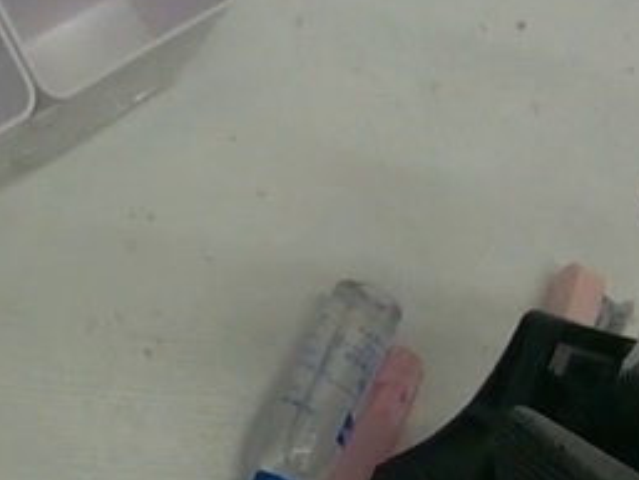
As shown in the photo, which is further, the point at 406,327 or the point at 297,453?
the point at 406,327

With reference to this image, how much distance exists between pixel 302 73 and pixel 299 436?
0.578 feet

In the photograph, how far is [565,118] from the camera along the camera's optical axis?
0.521 metres

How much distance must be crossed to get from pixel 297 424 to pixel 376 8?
22.0 cm

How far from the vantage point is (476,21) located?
1.692 feet

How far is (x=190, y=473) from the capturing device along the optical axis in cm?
38.4

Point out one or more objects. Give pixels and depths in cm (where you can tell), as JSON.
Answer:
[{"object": "pink highlighter", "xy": [366, 438], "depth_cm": 40.6}, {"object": "clear bottle", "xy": [314, 419]}]

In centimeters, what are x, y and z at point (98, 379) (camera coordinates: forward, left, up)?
(38.1, 8.9, -5.6)

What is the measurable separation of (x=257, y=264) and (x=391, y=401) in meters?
0.083

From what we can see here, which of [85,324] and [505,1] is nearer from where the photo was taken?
[85,324]

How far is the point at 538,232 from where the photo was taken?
492 millimetres

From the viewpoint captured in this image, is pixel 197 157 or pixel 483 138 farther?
pixel 483 138

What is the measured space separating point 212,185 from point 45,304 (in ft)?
0.301

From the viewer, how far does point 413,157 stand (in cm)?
47.5

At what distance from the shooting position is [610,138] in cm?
53.0

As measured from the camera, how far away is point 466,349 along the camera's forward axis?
0.455 metres

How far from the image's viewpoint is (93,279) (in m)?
0.392

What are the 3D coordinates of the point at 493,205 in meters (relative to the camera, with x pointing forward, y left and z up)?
(0.486, -0.084, 0.016)
